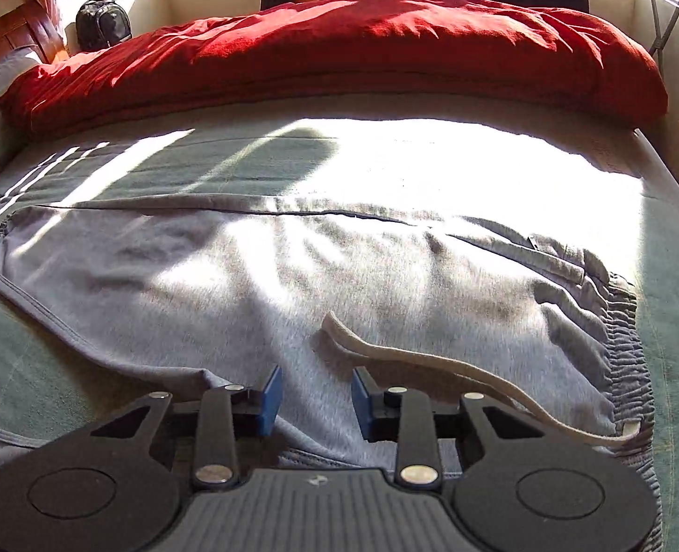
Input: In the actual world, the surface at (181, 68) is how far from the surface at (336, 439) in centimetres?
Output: Roughly 69.2 centimetres
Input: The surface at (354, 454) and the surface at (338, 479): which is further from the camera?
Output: The surface at (354, 454)
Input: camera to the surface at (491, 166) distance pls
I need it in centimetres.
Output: Roughly 38.2 centimetres
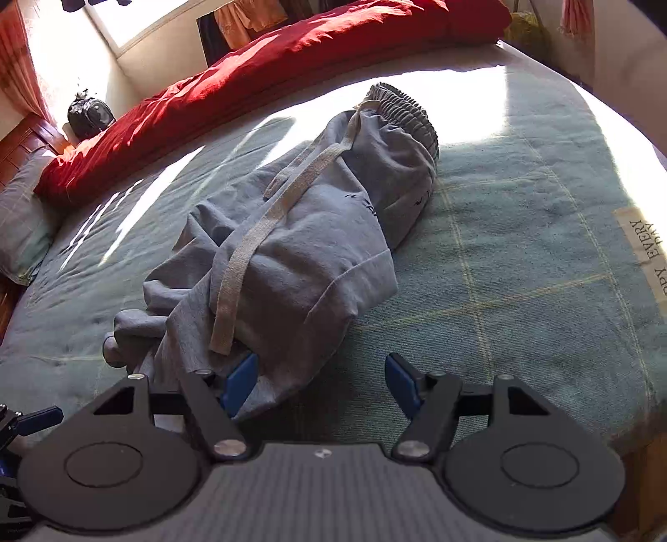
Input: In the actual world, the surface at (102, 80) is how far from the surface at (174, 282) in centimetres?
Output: Roughly 246.7 centimetres
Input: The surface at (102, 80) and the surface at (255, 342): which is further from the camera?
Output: The surface at (102, 80)
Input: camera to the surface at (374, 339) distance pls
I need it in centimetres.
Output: Roughly 25.6 centimetres
